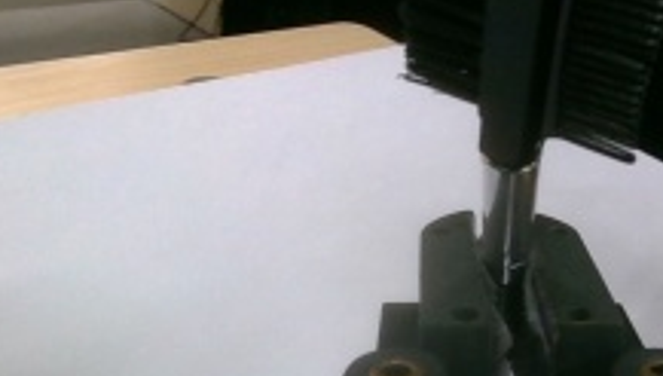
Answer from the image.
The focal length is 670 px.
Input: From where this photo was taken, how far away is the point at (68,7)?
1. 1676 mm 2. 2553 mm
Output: 1
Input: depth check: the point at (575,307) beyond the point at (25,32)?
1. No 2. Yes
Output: 1
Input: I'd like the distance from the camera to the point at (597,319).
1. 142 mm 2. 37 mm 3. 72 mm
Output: 3
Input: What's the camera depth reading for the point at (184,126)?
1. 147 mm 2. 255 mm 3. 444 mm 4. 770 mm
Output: 3
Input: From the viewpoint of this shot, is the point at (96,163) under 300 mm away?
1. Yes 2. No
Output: 2
